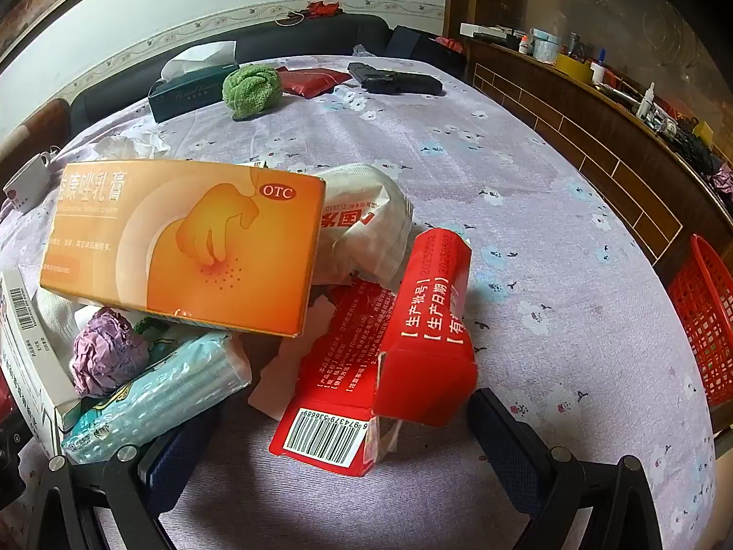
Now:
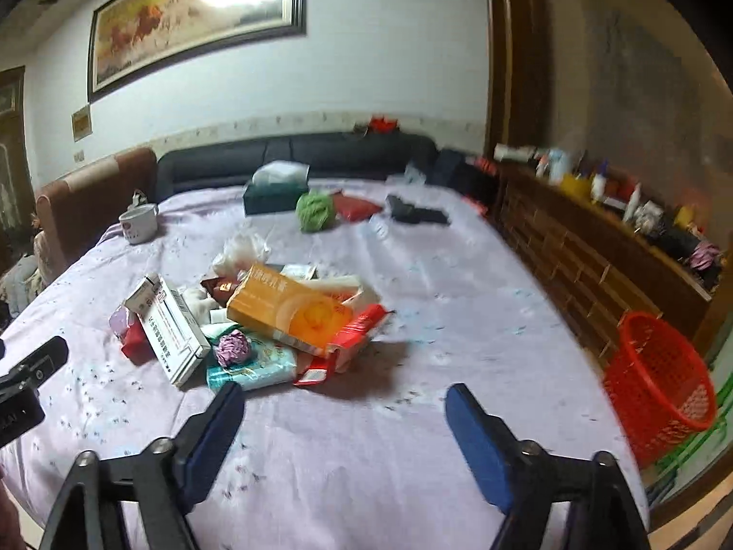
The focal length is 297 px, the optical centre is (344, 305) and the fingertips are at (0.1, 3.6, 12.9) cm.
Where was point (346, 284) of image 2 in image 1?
[349, 186]
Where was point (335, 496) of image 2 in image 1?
out of view
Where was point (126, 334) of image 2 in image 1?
out of view
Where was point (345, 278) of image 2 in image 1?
[338, 175]
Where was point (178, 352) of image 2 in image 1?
[40, 419]
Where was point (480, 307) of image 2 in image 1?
[545, 211]
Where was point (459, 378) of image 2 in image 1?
[572, 359]
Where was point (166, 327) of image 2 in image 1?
[17, 367]
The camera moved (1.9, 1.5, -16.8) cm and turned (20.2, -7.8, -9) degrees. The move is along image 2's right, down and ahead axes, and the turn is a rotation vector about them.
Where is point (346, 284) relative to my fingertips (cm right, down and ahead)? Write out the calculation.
Match in image 1: (349, 186)
Lens distortion: small
With the camera's turn undone = (349, 186) rotated by (-20.2, 7.8, 9) degrees = (398, 301)
Shift in x = 398 - 346 = 52 px
Pixels from centre = 398 - 344 = 54 px
Depth = (focal length × move right - pixels from centre × move ahead) / shift = (297 × 1.9 - 54 × (-16.8)) / 52 = (564.3 - (-907.2)) / 52 = 1471.5 / 52 = 28.3 cm
Right of the camera = (x - centre x) × depth / focal length = (346 - 344) × 28.3 / 297 = 0.2 cm
Down from the camera = (y - centre y) × depth / focal length = (284 - 305) × 28.3 / 297 = -2.0 cm
From the fingertips = (right, down, depth) - fingertips = (0.2, -2.0, 28.3) - (0.1, 3.6, 12.9) = (0.1, -5.6, 15.4) cm
Would closing now pinch that exact spot? no
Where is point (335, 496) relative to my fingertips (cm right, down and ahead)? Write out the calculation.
Match in image 1: out of view, so can't triangulate
Estimated depth ≈ 16.9 cm
Right of the camera ≈ -0.6 cm
Down from the camera ≈ 12.8 cm
From the fingertips = (right, down, depth) - fingertips = (-0.6, 12.8, 16.9) - (0.1, 3.6, 12.9) = (-0.7, 9.2, 4.0) cm
Would closing now pinch that exact spot? no
